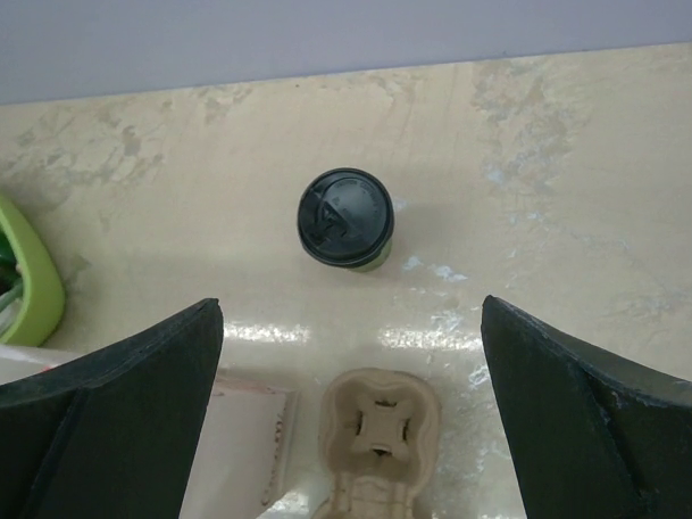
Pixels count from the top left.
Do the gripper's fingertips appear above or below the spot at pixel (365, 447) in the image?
The gripper's fingertips appear above the spot at pixel (365, 447) in the image.

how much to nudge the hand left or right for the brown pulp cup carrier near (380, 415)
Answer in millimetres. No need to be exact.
From here, 26 millimeters right.

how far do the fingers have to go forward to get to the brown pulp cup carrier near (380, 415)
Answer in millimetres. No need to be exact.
Around 72 millimeters forward.

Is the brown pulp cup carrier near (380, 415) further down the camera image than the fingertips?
Yes.

